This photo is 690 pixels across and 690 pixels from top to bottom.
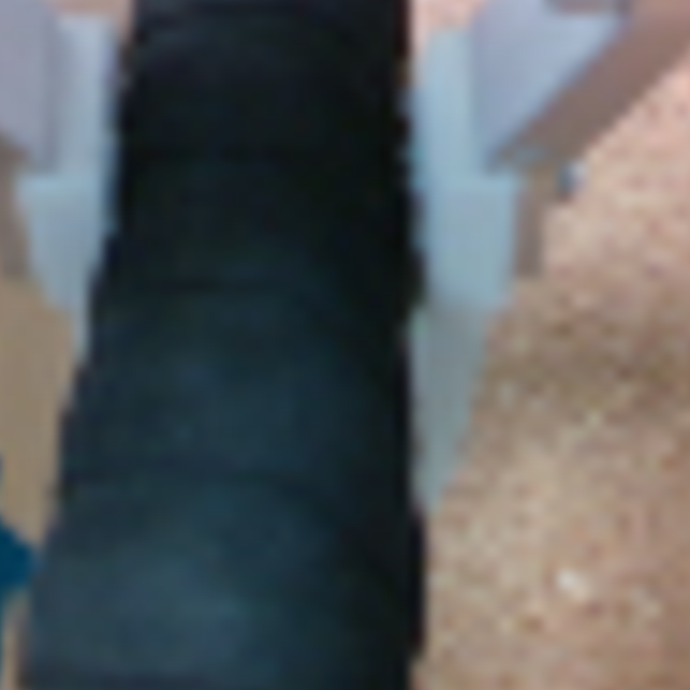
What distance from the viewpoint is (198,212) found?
0.480 feet

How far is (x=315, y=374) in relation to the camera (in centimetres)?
13.6

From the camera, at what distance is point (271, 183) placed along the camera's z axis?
0.15m

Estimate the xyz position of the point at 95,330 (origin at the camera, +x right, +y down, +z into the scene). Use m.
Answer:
(-0.023, -0.001, 0.145)

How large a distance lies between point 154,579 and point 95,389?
0.02 metres

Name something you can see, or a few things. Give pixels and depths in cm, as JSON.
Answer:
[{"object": "dark strip", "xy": [256, 638], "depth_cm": 11.9}]

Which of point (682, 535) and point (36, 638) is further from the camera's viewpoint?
point (682, 535)

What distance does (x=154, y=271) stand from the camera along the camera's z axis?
0.473 feet

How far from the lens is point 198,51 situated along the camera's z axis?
15.8 cm

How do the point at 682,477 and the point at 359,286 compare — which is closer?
the point at 359,286

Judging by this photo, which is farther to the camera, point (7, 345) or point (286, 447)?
point (7, 345)

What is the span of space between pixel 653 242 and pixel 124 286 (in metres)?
0.15

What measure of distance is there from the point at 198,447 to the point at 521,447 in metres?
0.14

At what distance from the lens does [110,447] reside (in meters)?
0.13

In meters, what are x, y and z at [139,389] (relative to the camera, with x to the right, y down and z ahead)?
(-0.018, 0.004, 0.136)

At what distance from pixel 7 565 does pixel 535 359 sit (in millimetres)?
122

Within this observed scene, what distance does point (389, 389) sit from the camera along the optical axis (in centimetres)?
14.2

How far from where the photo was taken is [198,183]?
14.8 centimetres
